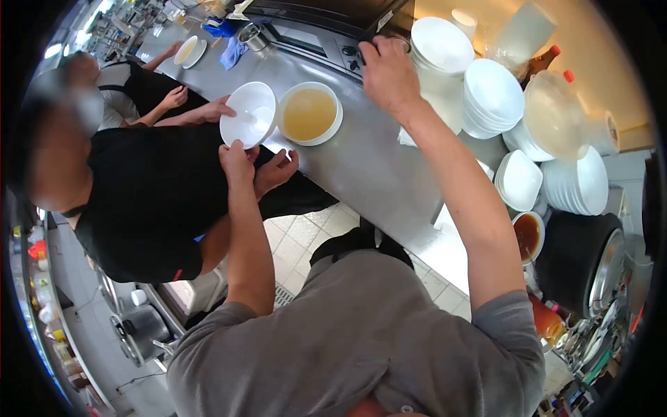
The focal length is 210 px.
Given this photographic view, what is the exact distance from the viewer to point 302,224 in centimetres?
168.6

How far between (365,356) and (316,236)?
1.51 meters

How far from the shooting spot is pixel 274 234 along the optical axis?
1.73 meters

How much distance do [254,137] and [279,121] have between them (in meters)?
0.11

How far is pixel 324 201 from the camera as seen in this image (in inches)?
53.61

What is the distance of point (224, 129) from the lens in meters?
0.48

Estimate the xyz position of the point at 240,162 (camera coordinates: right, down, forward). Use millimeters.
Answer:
(-209, -99, 431)

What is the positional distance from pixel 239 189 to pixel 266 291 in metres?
0.22

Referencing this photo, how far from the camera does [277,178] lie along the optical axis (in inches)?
21.12

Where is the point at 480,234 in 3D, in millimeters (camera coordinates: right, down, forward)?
(207, 39, 254)

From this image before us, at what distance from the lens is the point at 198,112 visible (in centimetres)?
45.1

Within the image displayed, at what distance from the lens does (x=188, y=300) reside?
1.18m

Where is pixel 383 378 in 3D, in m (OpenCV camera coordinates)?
(0.043, 0.154, 0.143)

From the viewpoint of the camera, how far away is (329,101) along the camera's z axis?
536 millimetres

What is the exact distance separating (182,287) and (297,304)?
1501 mm

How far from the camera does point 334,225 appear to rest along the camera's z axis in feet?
5.33
